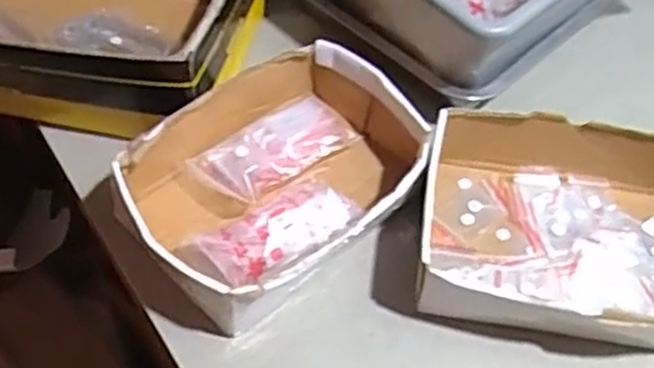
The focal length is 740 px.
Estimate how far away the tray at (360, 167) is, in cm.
60.1
